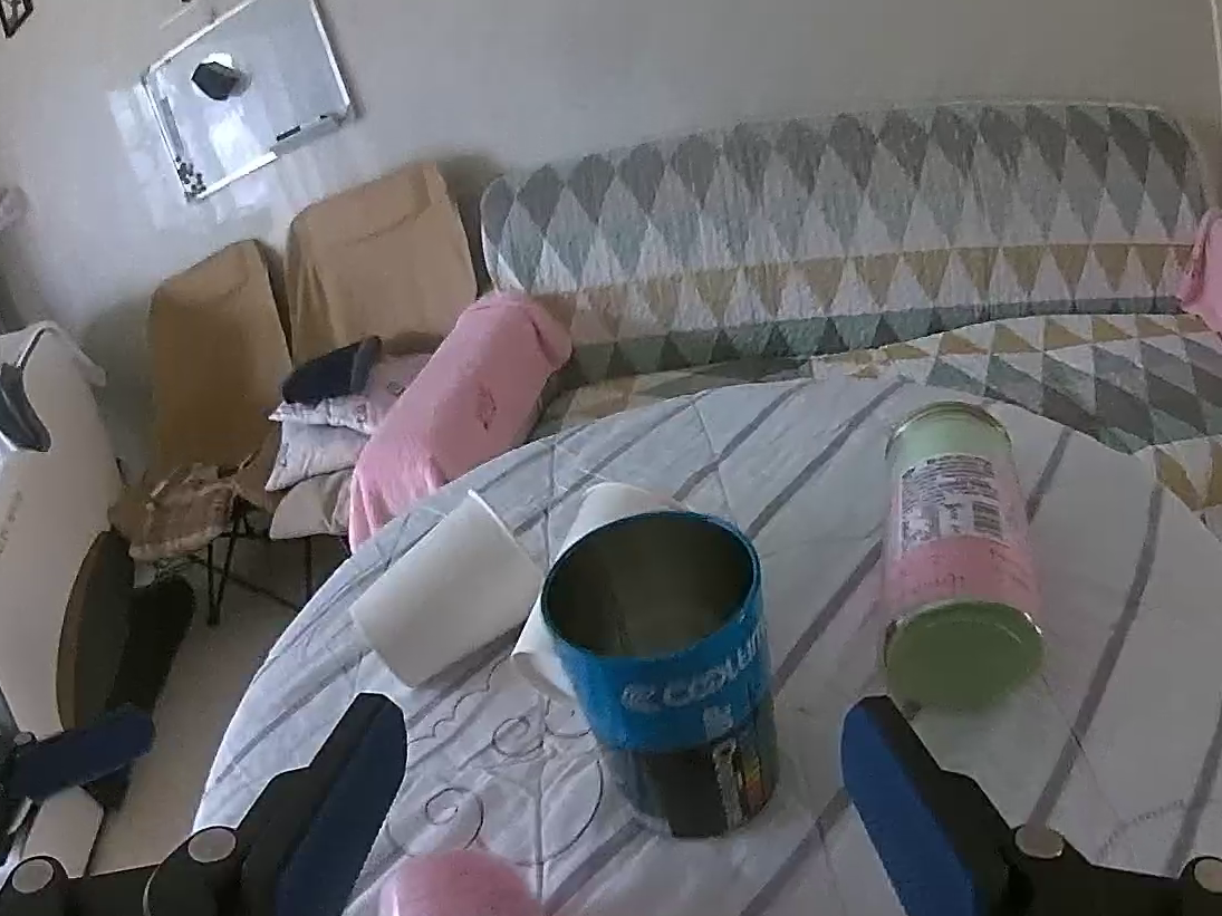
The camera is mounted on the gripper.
1. In a per-half count of items, which half's total, left or right, does the green lid not add to?
left
2. If the green lid were pushed sideways toward the image's middle, would it go left or right?
left
